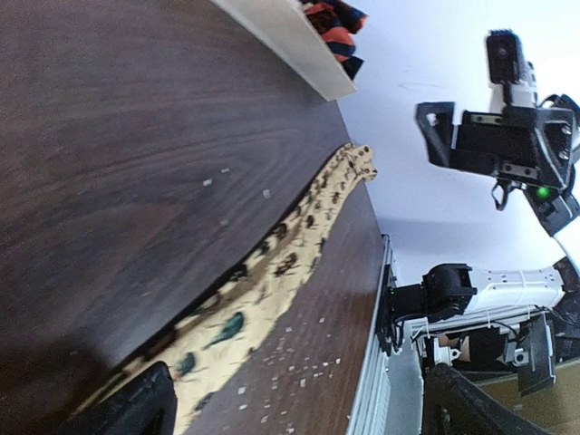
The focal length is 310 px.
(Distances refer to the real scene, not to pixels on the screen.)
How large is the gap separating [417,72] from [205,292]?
1.932ft

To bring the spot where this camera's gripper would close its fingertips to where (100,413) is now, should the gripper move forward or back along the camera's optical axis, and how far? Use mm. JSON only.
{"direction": "back", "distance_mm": 37}

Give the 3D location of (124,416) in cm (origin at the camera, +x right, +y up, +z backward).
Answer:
(-4.5, -4.9, -6.0)

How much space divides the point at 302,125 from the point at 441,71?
1.264ft

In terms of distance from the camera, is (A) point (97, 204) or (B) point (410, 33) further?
(B) point (410, 33)

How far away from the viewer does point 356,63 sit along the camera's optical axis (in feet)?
1.418

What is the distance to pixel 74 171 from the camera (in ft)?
0.319

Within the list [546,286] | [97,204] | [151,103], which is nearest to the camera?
[97,204]

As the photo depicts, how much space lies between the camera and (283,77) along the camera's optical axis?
32.3 cm

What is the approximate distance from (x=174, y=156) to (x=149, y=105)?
31 millimetres

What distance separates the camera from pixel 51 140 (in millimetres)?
88

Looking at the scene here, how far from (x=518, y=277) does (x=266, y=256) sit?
459mm

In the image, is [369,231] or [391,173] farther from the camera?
[391,173]

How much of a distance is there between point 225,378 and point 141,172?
4.26 inches

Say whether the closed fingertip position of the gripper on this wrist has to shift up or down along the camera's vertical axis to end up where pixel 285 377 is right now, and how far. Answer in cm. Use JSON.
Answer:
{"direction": "down", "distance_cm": 5.3}

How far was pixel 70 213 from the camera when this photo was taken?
93 millimetres

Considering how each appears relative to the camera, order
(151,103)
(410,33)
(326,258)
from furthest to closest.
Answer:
(410,33)
(326,258)
(151,103)

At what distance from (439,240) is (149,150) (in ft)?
2.223

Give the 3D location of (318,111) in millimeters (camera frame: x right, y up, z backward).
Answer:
(30, 164, -415)

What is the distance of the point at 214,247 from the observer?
6.53 inches

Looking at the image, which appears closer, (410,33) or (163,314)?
(163,314)

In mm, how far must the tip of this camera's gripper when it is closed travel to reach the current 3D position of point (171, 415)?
48

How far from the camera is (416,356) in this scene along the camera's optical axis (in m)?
0.772

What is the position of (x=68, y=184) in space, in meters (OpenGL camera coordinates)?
(-0.088, 0.016, -0.094)

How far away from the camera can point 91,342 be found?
3.50 inches

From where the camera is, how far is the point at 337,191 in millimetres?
364

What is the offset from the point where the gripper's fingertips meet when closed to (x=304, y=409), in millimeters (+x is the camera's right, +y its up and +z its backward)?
(4, -89, -116)
